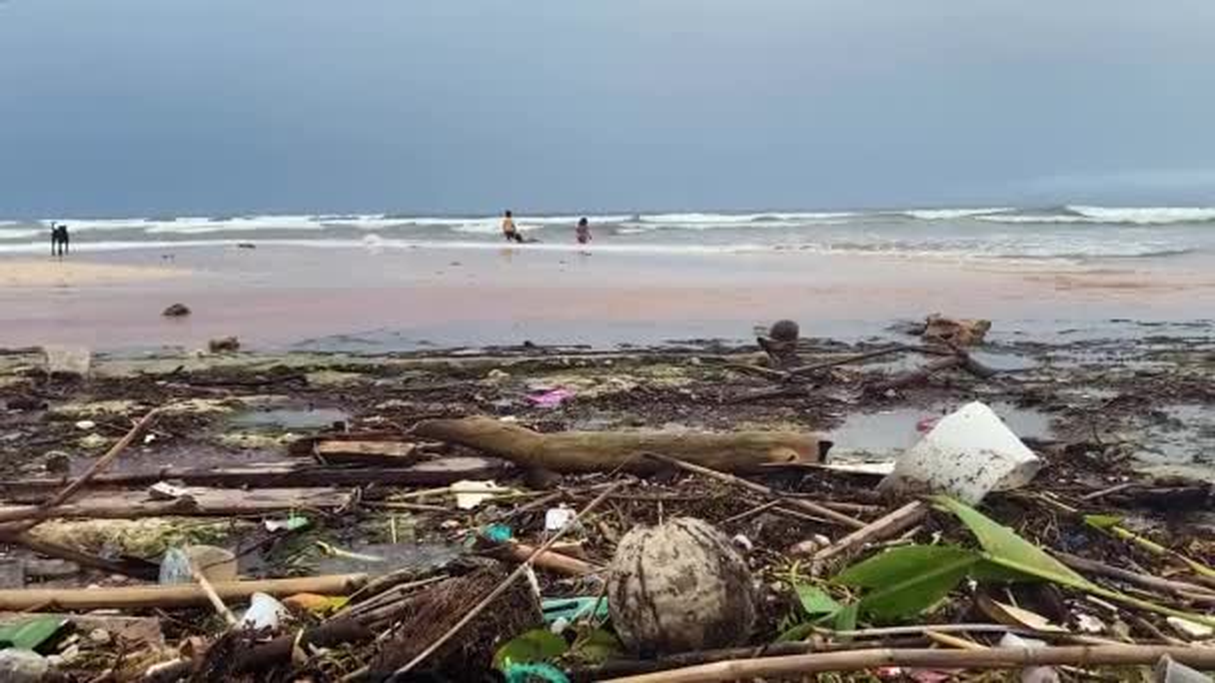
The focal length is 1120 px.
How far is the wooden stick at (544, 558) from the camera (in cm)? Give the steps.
Edge pixels: (501, 546), (597, 575)
True size ≈ 35.9 cm
Apparent size = √((597 − 501)² + (575 − 546)²) = 100 px
Distance = focal length × true size / apparent size = 1120 × 35.9 / 100 = 402.1 cm
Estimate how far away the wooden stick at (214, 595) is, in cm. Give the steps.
Edge pixels: (191, 566), (236, 627)
True size ≈ 25.3 cm
Apparent size = √((236 − 191)² + (627 − 566)²) = 76 px
Distance = focal length × true size / apparent size = 1120 × 25.3 / 76 = 372.8 cm
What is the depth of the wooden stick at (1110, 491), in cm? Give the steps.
Edge pixels: (1080, 499), (1133, 483)
True size ≈ 25.1 cm
Apparent size = √((1133 − 1080)² + (499 − 483)²) = 55 px
Distance = focal length × true size / apparent size = 1120 × 25.1 / 55 = 511.1 cm
